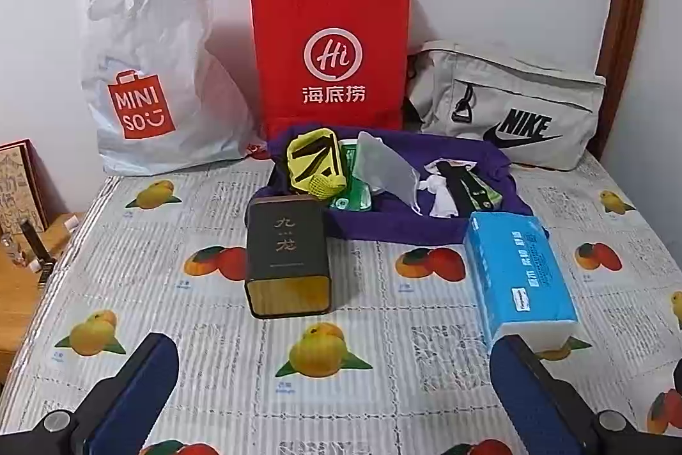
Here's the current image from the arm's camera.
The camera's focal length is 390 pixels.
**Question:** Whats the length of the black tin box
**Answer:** My estimate is 133 millimeters.

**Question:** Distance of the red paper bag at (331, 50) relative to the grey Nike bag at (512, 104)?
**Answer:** About 294 millimeters.

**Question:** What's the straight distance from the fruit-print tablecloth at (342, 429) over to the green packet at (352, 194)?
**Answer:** I get 281 millimeters.

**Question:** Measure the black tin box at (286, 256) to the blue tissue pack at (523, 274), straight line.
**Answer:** Around 235 millimeters.

